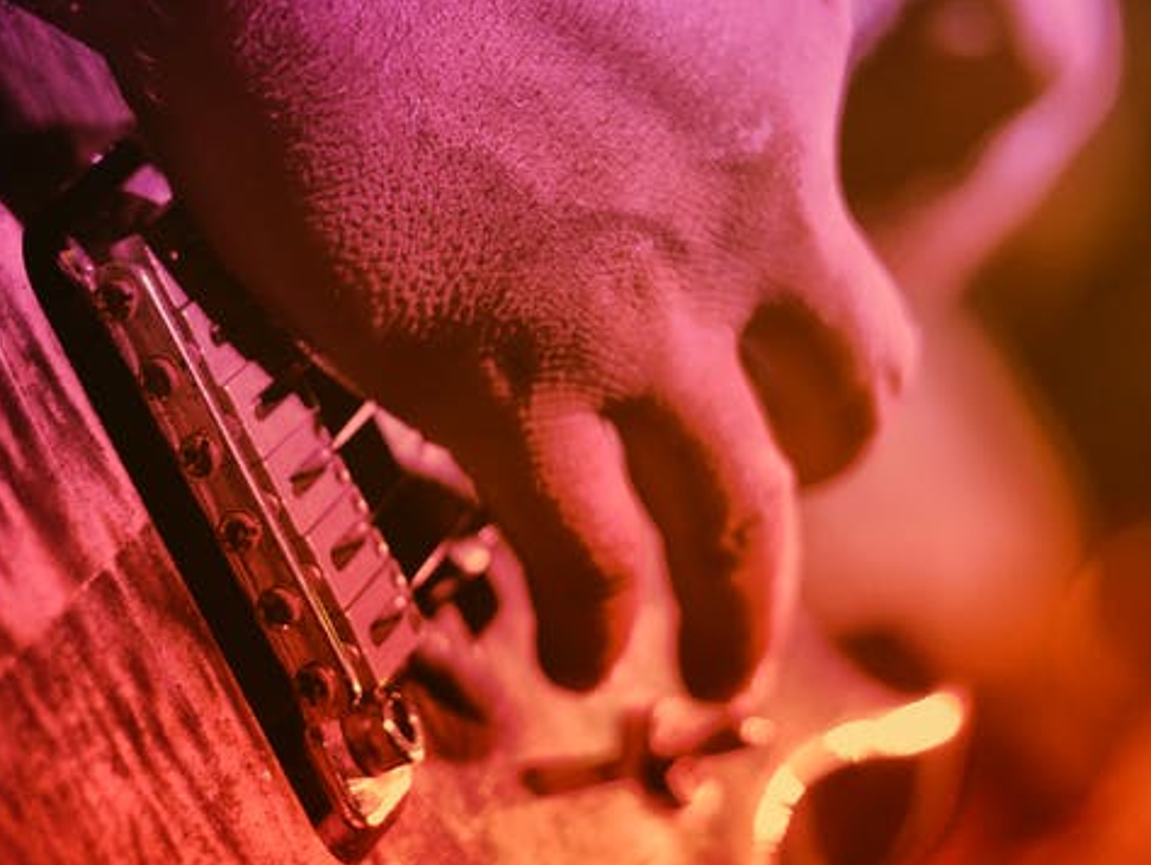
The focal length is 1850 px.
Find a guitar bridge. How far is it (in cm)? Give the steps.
Location: (261, 492)
Endpoints: (91, 176), (411, 778)
Size in the image = sqrt((411 - 91)^2 + (778 - 176)^2) = 682 px
Real size ≈ 8.3 cm
Distance from the camera = focal length * real size / size in the image = 1850 * 8.3 / 682 = 22.5 cm
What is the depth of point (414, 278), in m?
0.216
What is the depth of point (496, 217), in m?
0.221
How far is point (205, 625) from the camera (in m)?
0.222
